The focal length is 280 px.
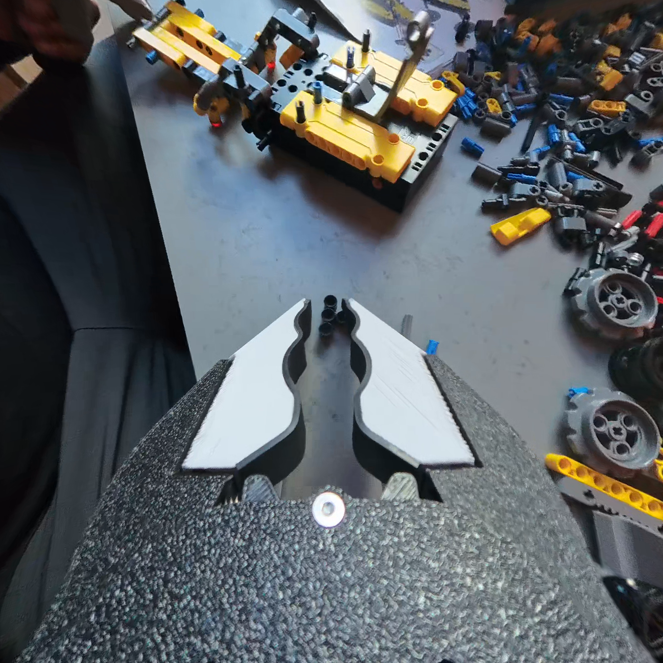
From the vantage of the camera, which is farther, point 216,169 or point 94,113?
point 94,113

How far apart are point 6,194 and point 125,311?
128 mm

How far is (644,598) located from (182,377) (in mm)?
307

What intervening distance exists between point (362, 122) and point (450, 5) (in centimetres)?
17.4

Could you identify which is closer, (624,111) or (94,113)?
(624,111)

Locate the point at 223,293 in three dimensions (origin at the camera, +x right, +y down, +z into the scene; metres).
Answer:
(-0.063, -0.022, 0.162)

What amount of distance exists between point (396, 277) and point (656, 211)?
0.537ft

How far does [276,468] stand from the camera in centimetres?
6.9

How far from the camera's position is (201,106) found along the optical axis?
169 mm

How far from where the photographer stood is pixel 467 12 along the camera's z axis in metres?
0.21

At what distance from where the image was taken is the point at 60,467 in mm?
186

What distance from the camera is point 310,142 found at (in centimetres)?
15.5

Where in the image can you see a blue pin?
[433, 346]

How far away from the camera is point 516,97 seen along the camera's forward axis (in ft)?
0.61

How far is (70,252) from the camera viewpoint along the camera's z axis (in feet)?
0.75

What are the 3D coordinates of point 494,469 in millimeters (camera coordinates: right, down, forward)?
(37, 31, 62)

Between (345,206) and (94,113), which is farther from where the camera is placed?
(94,113)

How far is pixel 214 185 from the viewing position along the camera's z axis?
181 mm
